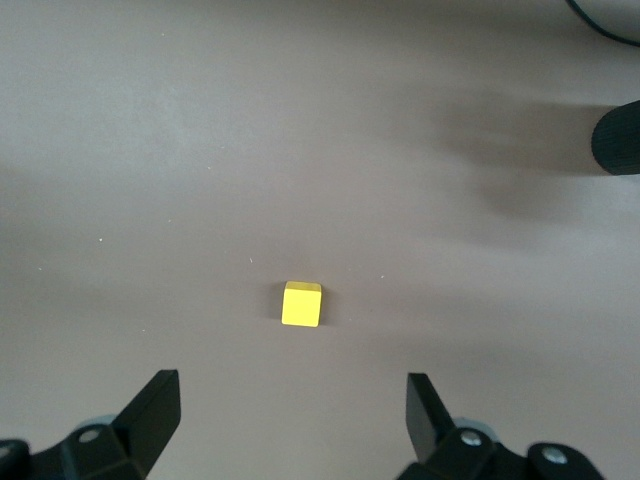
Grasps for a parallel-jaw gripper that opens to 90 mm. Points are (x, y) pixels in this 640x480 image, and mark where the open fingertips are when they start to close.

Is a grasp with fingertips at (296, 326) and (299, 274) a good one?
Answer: Yes

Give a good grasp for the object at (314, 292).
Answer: [[278, 299], [327, 302]]

